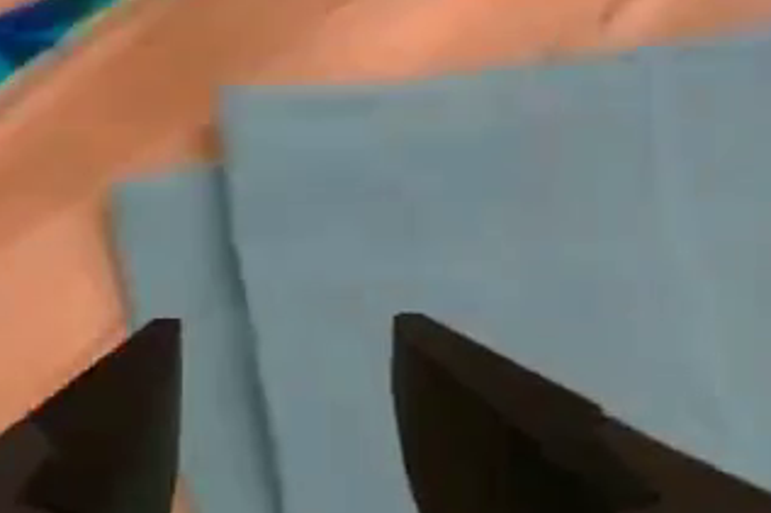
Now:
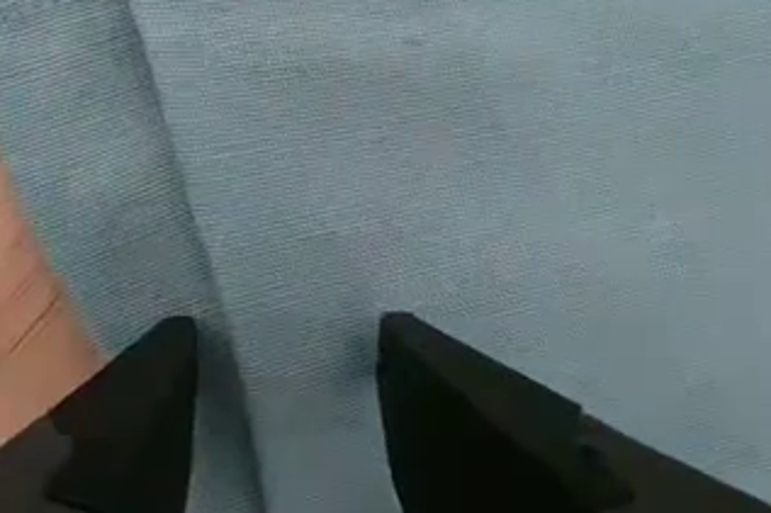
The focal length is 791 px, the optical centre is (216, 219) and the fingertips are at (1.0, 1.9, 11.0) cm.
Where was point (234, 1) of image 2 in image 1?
[300, 229]
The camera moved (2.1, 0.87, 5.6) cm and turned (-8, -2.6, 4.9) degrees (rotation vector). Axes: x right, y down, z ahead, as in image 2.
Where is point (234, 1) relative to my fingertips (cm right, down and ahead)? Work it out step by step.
Match in image 1: (300, 229)
Lens distortion: small
With the camera's turn undone = (300, 229) rotated by (8, 2.6, -4.9) degrees = (333, 109)
Parallax in y = 109 - 1 = 108 px
Pixels from centre = 109 - 219 = -110 px
Depth = (focal length * move down - pixels from centre * move ahead) / parallax = (791 * 0.87 - (-110) * 5.6) / 108 = (688.17 - (-616)) / 108 = 1304.17 / 108 = 12.1 cm
Right of the camera = (x - centre x) * depth / focal length = (234 - 216) * 12.1 / 791 = 0.3 cm
Down from the camera = (y - centre y) * depth / focal length = (1 - 219) * 12.1 / 791 = -3.3 cm
Offset = (right, down, depth) - fingertips = (0.3, -3.3, 12.1) - (1.0, 1.9, 11.0) = (-0.7, -5.2, 1.1) cm
Would the fingertips close on that exact spot? no
